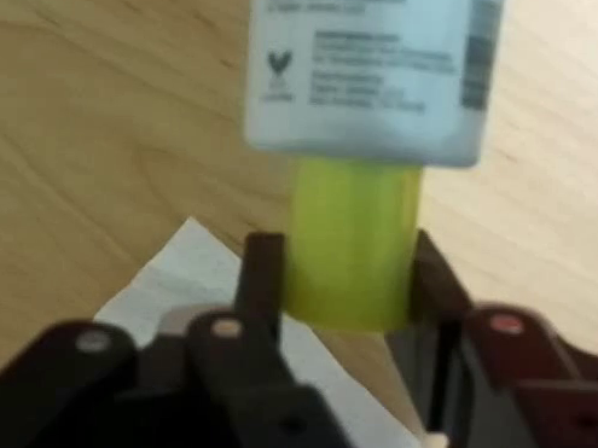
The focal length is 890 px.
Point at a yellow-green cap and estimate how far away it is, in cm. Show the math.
Location: (350, 238)
Endpoints: (344, 327), (358, 161)
Size in the image = √((358 − 344)² + (327 − 161)²) = 167 px
True size ≈ 2.9 cm
Distance = focal length × true size / size in the image = 890 × 2.9 / 167 = 15.5 cm
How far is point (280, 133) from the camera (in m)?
0.15
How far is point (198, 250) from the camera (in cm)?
27.6
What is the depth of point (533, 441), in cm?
9.8
